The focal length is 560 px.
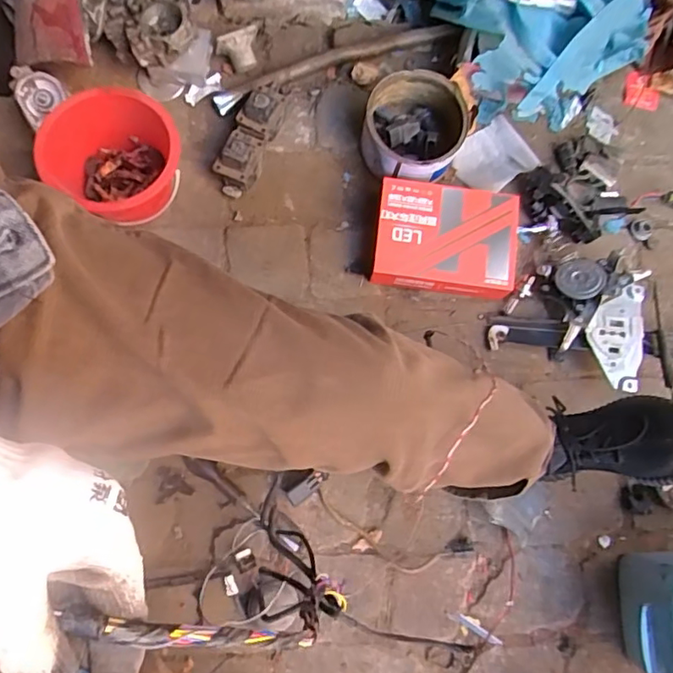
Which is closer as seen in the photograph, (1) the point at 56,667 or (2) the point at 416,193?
(1) the point at 56,667

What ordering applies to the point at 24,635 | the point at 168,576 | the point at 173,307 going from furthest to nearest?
1. the point at 168,576
2. the point at 173,307
3. the point at 24,635

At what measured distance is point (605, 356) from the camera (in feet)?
2.680

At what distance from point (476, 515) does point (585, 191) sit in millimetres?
542

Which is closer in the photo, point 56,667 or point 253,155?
point 56,667

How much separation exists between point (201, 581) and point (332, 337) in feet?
1.624

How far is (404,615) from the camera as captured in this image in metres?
0.761

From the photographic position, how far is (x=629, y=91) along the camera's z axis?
975 mm

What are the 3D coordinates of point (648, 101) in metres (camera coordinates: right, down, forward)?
(0.547, -0.413, 0.973)

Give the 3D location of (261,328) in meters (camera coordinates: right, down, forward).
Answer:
(-0.055, -0.006, 0.406)

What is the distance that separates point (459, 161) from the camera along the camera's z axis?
0.926m

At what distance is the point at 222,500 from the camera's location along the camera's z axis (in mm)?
773

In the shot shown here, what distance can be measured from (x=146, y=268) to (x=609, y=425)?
21.65 inches

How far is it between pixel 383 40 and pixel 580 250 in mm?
474

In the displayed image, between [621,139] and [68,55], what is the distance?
2.840ft

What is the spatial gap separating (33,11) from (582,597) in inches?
43.33

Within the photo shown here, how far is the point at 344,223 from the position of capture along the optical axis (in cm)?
87.7

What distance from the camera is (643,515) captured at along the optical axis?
2.626 feet

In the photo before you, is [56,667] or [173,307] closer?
[56,667]

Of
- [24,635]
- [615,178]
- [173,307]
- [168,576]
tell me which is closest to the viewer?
[24,635]

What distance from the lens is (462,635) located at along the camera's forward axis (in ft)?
2.485

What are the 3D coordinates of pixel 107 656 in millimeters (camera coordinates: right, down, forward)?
(-102, 142, 248)

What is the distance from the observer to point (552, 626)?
772mm
